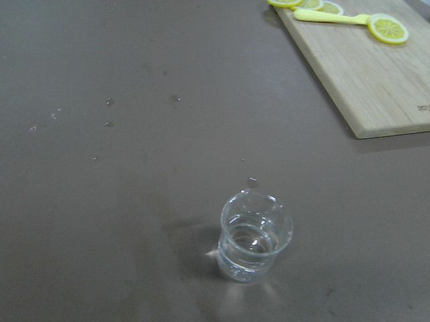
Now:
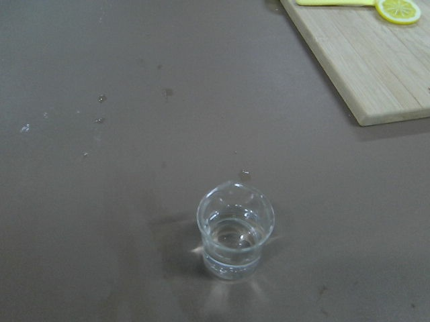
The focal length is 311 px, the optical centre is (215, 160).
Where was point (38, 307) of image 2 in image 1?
[57, 309]
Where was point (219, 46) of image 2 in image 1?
[222, 55]
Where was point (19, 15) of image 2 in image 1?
[18, 12]
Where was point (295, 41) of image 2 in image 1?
[294, 54]
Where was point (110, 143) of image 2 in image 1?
[120, 147]
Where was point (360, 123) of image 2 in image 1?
[357, 136]
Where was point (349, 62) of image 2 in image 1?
[345, 77]
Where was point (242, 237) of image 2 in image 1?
[255, 241]
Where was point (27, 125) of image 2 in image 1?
[34, 126]
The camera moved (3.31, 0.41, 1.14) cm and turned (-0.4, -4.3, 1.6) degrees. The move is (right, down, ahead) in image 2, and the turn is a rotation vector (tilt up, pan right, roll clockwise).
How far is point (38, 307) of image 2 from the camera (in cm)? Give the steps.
Same point in image 1: (57, 309)
Lens distortion: small
Without the rotation = (57, 309) rotated by (0.4, 4.3, -1.6) degrees = (90, 305)
Disparity in x = 90 - 38 = 52 px
Pixels from centre = 90 - 215 = -125 px
Depth = (focal length * move right - pixels from centre * move ahead) / disparity = (311 * 3.31 - (-125) * 1.14) / 52 = (1029.41 - (-142.5)) / 52 = 1171.91 / 52 = 22.5 cm
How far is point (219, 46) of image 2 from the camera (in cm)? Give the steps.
Same point in image 1: (222, 55)
Lens distortion: small
Without the rotation = (222, 55) rotated by (0.4, 4.3, -1.6) degrees = (242, 52)
Disparity in x = 242 - 219 = 23 px
Pixels from centre = 242 - 215 = 27 px
Depth = (focal length * move right - pixels from centre * move ahead) / disparity = (311 * 3.31 - 27 * 1.14) / 23 = (1029.41 - 30.78) / 23 = 998.63 / 23 = 43.4 cm
